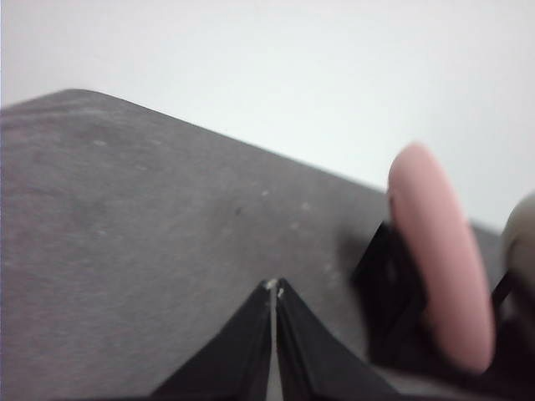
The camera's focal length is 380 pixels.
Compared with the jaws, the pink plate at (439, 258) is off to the right.
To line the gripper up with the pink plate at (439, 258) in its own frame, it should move 119mm to the right and 65mm down.
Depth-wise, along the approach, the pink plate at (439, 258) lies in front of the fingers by 140mm.
